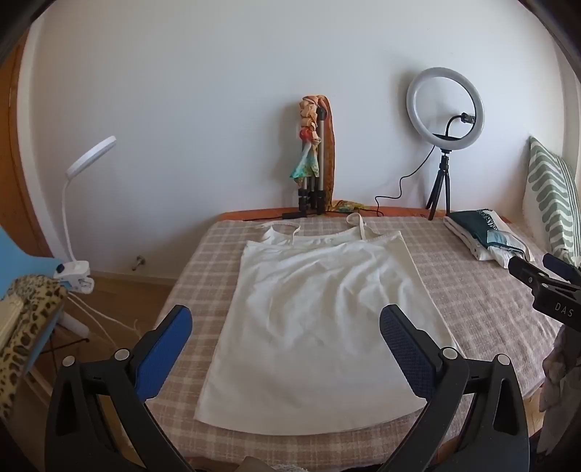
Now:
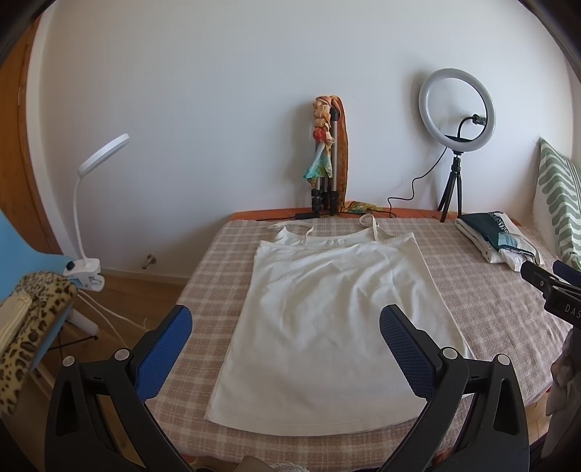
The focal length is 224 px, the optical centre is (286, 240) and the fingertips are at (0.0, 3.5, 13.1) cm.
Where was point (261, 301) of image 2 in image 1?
[248, 301]
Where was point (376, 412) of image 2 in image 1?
[364, 409]
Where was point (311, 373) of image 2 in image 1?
[297, 371]
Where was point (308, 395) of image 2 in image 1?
[295, 393]
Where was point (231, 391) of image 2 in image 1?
[219, 390]
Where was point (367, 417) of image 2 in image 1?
[355, 415]
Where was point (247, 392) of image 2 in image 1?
[235, 391]
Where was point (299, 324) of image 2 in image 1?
[286, 322]
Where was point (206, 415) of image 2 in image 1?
[195, 415]
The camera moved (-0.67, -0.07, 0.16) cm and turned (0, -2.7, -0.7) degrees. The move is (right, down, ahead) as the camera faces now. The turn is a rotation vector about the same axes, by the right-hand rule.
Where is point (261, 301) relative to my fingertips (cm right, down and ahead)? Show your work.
Match in image 1: (248, 301)
Lens distortion: small
Without the rotation = (248, 301) rotated by (0, 2.7, 0.7) degrees = (258, 300)
Parallax in x = 258 - 261 = -3 px, too small to triangulate
Estimated depth ~ 35.5 cm
Right of the camera ~ -4.0 cm
Down from the camera ~ 10.0 cm
From the fingertips = (right, down, depth) - fingertips = (-4.0, 10.0, 35.5) - (0.0, 3.5, 13.1) = (-4.0, 6.5, 22.4) cm
Between the fingers? no
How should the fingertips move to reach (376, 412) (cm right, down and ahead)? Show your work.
Match in image 1: (364, 409)
Lens distortion: too large to triangulate
Estimated depth ~ 19.0 cm
Right of the camera ~ 10.7 cm
Down from the camera ~ 20.2 cm
From the fingertips = (right, down, depth) - fingertips = (10.7, 20.2, 19.0) - (0.0, 3.5, 13.1) = (10.7, 16.7, 5.9) cm
Between the fingers? no
